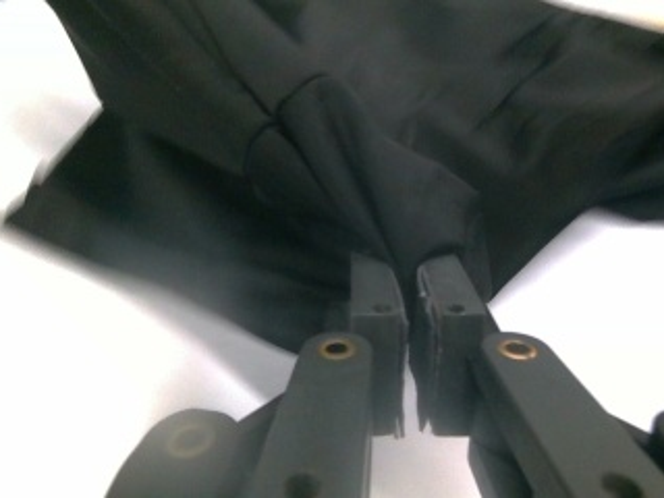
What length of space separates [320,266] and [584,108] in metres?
0.15

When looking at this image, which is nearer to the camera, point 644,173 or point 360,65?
point 644,173

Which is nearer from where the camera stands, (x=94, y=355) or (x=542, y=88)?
(x=94, y=355)

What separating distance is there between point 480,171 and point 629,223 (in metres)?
0.07

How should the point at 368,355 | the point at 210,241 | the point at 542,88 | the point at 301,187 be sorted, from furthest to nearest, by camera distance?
the point at 542,88, the point at 210,241, the point at 301,187, the point at 368,355

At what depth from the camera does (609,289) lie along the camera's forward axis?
0.17 meters

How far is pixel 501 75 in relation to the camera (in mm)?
222

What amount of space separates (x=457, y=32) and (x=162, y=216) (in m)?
0.19

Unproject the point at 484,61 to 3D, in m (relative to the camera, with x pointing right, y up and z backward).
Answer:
(0.079, 0.097, -0.229)

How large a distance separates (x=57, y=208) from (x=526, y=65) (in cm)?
22.9

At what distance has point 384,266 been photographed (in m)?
0.10

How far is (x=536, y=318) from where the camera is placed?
6.57 inches

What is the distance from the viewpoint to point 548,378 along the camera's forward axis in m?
0.06

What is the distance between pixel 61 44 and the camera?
270 mm

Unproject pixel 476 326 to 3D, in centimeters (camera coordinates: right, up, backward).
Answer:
(2.4, -1.3, -7.4)

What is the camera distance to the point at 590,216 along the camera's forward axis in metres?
0.19

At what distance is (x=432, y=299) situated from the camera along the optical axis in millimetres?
80
